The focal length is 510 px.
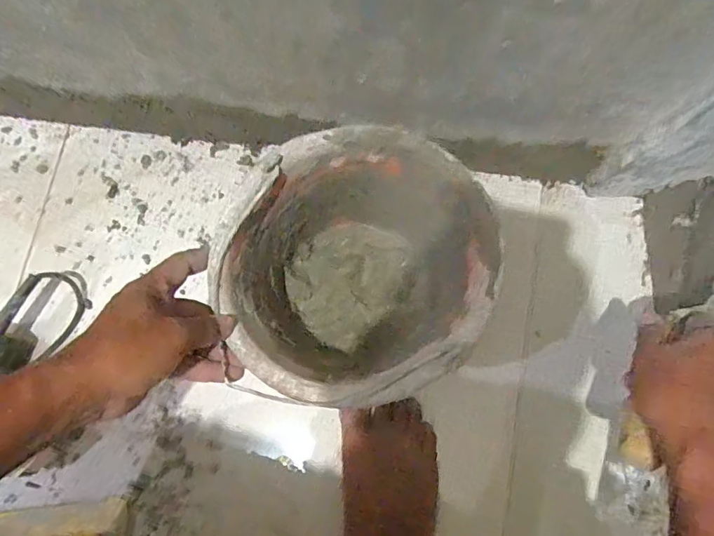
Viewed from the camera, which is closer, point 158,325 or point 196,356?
point 158,325

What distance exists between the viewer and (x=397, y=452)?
0.539m

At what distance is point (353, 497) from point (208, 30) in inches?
18.24

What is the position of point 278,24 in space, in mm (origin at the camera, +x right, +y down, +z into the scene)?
(-64, -197, 412)

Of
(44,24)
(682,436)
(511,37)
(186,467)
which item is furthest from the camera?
(186,467)

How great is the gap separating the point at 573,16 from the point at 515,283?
0.319 metres

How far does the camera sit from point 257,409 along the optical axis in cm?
58.2

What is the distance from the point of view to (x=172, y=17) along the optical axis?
417mm

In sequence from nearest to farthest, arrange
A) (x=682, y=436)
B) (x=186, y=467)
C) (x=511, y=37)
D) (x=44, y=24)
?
(x=682, y=436) < (x=511, y=37) < (x=44, y=24) < (x=186, y=467)

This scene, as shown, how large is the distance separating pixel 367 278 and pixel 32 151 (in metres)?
0.444

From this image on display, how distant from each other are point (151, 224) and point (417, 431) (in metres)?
0.392

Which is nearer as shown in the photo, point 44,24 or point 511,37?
point 511,37

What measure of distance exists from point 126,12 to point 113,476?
0.470 meters

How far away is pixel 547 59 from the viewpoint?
0.417 meters

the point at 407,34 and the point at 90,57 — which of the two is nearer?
the point at 407,34

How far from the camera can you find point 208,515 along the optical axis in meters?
0.559

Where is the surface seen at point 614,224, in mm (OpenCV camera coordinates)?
(309, -52, 609)

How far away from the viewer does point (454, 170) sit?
0.463 m

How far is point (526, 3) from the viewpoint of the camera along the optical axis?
0.364 meters

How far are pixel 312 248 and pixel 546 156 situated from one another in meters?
0.305

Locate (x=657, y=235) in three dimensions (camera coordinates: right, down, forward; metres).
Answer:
(0.347, -0.038, 0.588)

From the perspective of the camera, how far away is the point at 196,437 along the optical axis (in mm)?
575

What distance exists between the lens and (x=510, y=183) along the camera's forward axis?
0.623 meters
